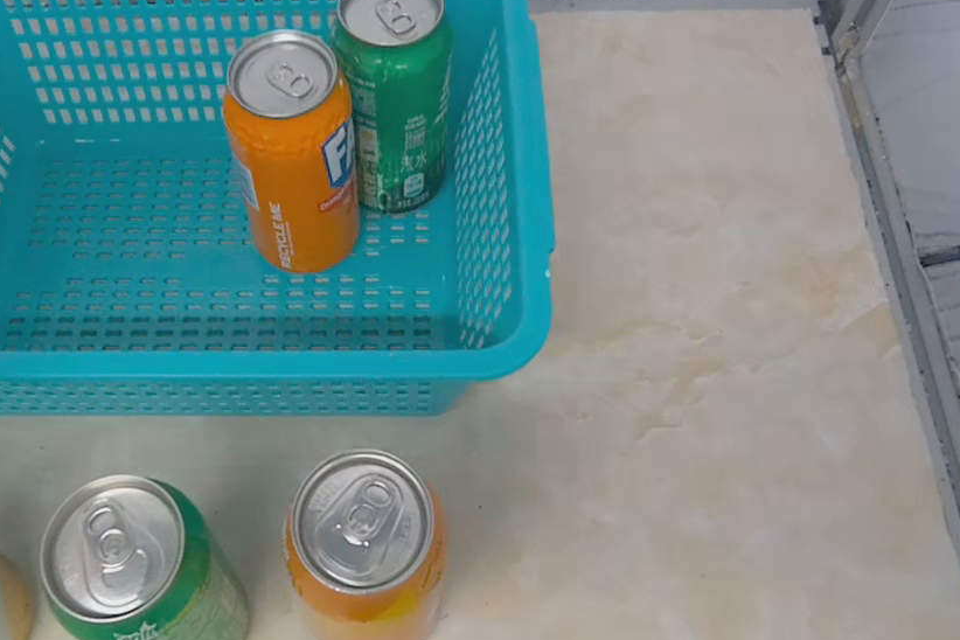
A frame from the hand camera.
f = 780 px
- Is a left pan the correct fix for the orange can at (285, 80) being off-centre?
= yes
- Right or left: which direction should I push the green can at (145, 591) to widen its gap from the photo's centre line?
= left
